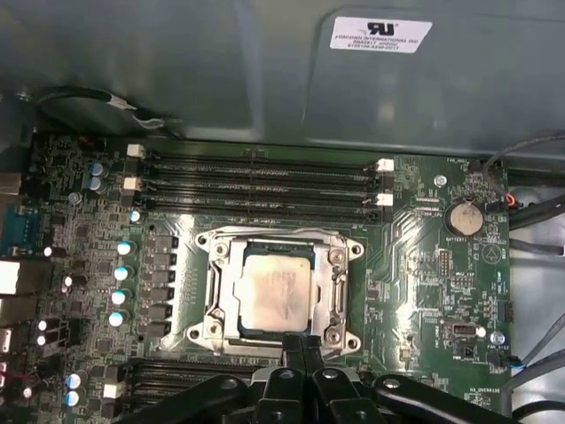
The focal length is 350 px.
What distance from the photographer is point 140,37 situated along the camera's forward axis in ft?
0.416

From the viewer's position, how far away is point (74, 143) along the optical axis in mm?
222

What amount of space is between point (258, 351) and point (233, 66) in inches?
6.07

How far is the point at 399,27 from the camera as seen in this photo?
111 millimetres

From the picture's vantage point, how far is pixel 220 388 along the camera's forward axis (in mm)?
104

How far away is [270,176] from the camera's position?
21.8cm

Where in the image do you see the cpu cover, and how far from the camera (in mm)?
(216,285), 206 mm

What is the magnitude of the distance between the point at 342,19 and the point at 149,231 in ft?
0.531

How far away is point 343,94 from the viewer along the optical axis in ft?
0.516

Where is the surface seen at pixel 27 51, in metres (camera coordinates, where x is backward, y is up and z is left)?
(-0.138, 0.064, 0.101)

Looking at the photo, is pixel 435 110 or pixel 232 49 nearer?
pixel 232 49

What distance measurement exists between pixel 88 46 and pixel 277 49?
0.073m

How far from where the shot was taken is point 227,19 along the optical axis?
11.3cm

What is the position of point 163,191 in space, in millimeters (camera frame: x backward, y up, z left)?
(-215, 13, 73)

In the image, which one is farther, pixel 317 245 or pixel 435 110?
pixel 317 245

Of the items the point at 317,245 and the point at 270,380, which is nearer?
the point at 270,380

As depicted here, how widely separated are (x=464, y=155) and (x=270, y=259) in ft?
0.456

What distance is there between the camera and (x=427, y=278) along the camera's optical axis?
21.4cm
